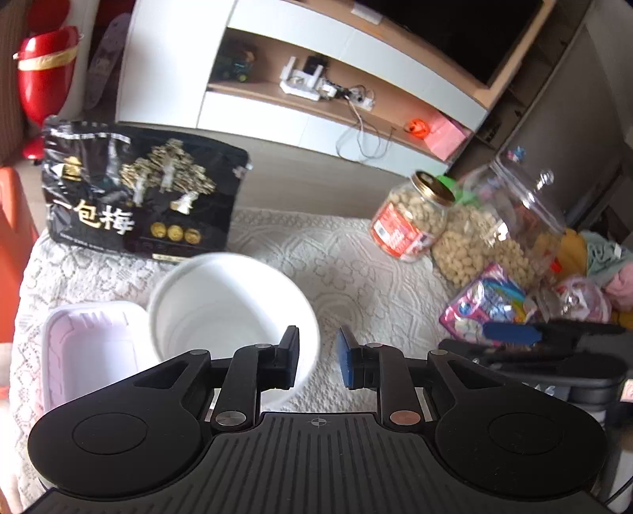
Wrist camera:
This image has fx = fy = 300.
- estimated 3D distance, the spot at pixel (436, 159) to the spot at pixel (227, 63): 1.51 metres
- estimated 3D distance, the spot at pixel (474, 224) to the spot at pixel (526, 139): 2.64 metres
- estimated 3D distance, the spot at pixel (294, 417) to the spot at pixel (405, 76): 1.77 metres
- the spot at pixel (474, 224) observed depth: 0.50 metres
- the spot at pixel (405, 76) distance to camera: 1.38 metres
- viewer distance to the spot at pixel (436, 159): 1.91 metres
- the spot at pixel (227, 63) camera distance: 1.22 metres
